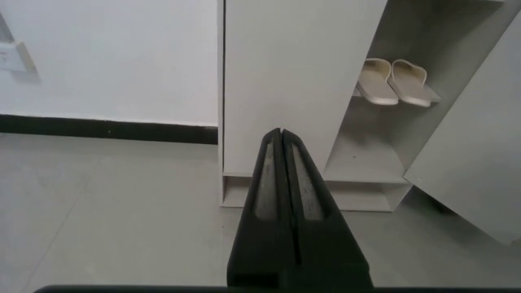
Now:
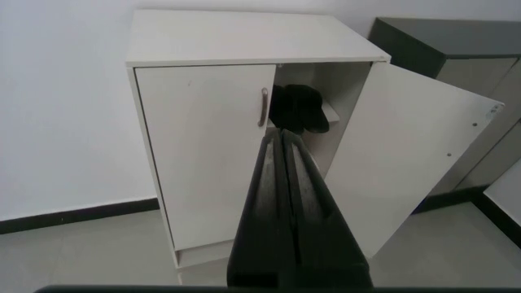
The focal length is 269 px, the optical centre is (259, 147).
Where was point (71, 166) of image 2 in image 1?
[124, 57]
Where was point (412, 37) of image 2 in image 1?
out of view
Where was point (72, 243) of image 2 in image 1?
[111, 159]
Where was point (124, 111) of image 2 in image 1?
out of view
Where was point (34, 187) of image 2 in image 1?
[84, 81]
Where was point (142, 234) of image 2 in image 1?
[188, 165]
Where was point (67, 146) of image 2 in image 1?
[124, 25]
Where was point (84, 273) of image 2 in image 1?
[116, 190]
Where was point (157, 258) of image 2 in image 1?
[200, 192]
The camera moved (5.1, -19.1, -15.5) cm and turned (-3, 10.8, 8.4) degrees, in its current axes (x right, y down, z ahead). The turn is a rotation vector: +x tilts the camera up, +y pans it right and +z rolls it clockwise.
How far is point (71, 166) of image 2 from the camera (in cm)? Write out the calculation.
Same point in image 1: (124, 57)
Lens distortion: small
Without the rotation = (124, 57) rotated by (3, -10.8, -8.4) degrees = (34, 56)
Parallax in y = 56 − 166 = -110 px
Pixels from centre = 56 − 147 = -91 px
Depth = (focal length × move down − pixels from centre × move ahead) / parallax = (269 × (-19.1) − (-91) × (-15.5)) / (-110) = (-5137.9 − 1410.5) / (-110) = -6548.4 / (-110) = 59.5 cm
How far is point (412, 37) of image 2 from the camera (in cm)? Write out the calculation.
Same point in image 1: out of view, so can't triangulate
Depth ≈ 47.9 cm
